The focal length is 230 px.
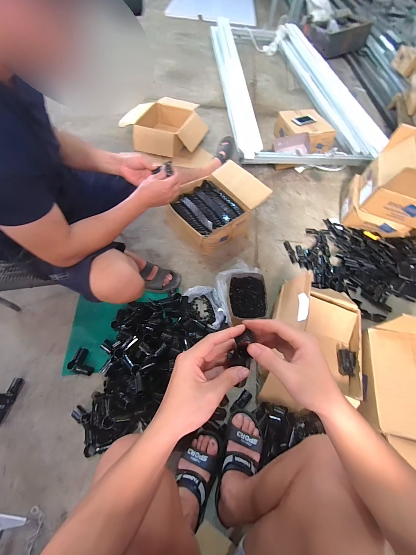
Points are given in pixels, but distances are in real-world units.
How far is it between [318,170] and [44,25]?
1.537 m

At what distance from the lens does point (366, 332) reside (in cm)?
77.1

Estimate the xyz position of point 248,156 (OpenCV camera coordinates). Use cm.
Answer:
(21.5, -65.0, 123.2)

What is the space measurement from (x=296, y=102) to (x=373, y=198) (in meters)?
1.387

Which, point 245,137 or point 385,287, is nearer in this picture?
point 385,287

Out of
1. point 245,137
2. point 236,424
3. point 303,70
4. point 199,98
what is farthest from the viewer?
point 303,70

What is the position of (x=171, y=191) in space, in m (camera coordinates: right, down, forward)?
(-0.108, -0.253, 0.678)

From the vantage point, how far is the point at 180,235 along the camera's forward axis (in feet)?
3.693

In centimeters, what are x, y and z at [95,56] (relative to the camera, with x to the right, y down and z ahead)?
(-61.5, -120.3, 125.0)

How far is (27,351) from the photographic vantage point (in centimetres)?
79.5

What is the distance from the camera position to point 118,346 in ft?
2.391

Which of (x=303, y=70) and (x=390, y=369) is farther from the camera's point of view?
(x=303, y=70)

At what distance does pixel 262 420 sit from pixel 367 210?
3.375ft

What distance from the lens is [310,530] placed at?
330mm

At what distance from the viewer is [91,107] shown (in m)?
1.369

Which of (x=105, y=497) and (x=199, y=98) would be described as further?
(x=199, y=98)

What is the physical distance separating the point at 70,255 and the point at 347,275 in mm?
1055

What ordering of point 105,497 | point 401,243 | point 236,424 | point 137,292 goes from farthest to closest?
1. point 401,243
2. point 236,424
3. point 137,292
4. point 105,497

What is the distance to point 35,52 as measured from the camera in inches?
40.04

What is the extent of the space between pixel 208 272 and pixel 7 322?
794 mm

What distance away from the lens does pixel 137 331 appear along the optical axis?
75.5cm

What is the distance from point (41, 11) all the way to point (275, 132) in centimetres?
133.2

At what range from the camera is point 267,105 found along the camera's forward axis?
1.821 m
